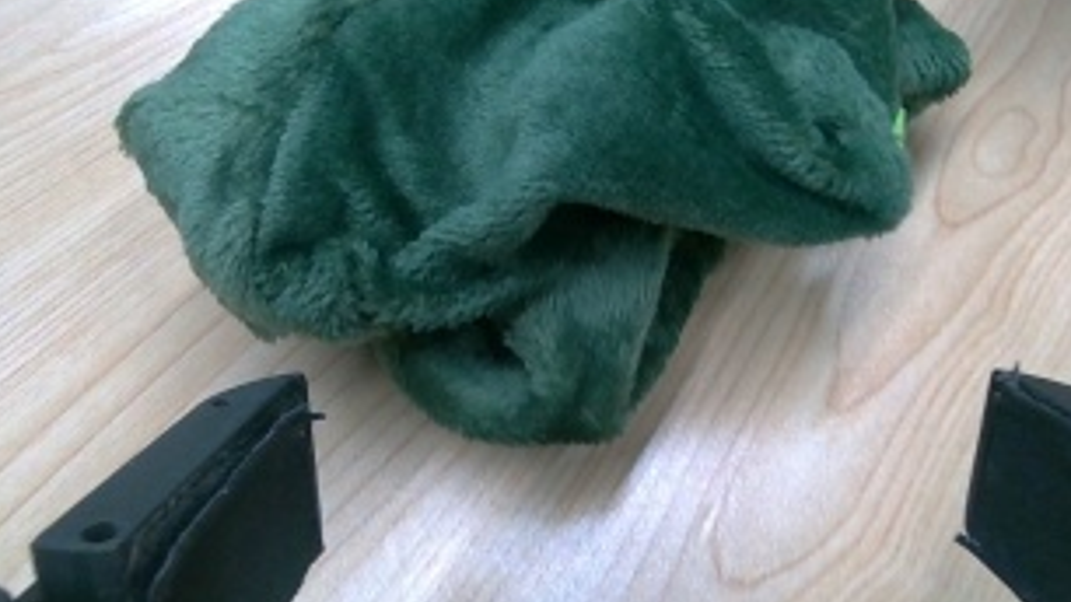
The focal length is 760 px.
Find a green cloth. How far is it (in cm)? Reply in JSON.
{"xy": [470, 138], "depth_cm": 13.5}
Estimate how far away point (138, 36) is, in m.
0.219
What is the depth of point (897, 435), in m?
0.152
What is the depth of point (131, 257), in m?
0.183
